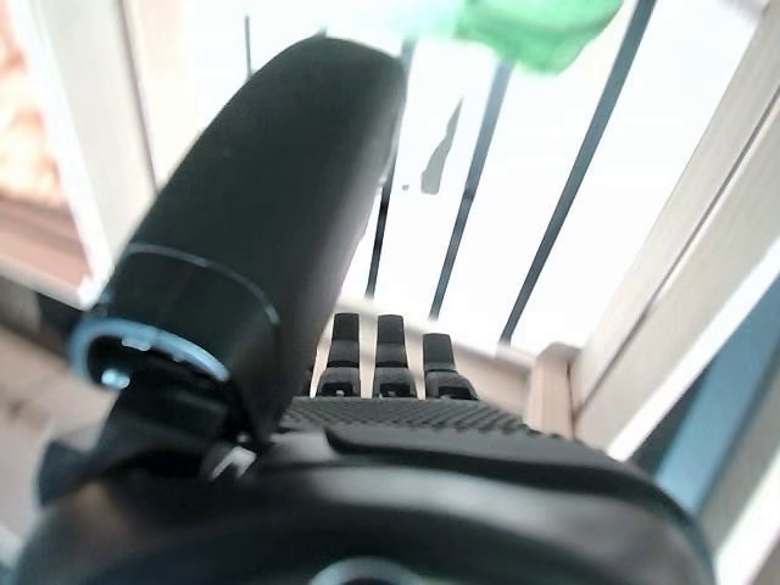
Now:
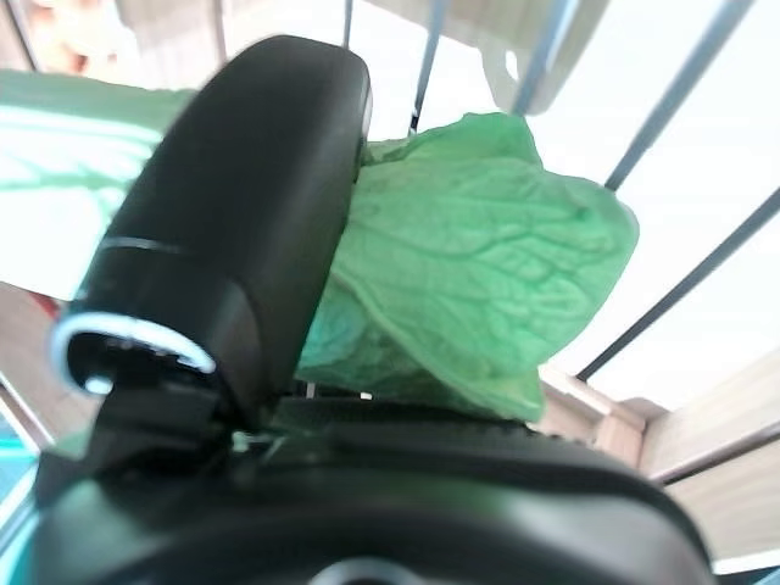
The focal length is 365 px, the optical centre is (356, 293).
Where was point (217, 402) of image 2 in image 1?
on the gripper
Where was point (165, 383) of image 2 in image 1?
on the gripper
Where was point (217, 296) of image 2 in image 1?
on the gripper
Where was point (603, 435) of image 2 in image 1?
[535, 383]
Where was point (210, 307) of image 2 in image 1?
on the gripper
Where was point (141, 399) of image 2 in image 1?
on the gripper
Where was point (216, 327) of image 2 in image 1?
on the gripper
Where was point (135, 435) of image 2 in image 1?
on the gripper
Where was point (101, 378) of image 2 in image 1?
on the gripper
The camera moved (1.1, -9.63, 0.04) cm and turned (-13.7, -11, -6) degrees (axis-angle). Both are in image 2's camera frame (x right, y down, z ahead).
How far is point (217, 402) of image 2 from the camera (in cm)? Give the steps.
Match in image 1: it moves with the camera, so can't triangulate
Depth by eye ~ 5.2 cm
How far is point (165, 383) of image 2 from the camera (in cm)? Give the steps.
Match in image 1: it moves with the camera, so can't triangulate
Depth by eye ~ 5.3 cm
